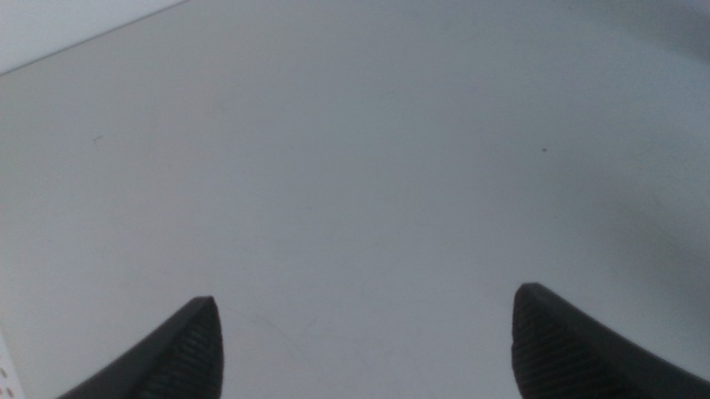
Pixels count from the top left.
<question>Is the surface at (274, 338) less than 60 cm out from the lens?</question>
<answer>Yes</answer>
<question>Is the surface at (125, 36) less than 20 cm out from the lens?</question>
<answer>No</answer>
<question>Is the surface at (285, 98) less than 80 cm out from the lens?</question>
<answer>Yes</answer>
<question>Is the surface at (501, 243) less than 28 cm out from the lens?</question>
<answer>No</answer>
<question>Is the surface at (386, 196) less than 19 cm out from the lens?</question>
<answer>No</answer>
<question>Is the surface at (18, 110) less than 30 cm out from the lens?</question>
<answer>No</answer>
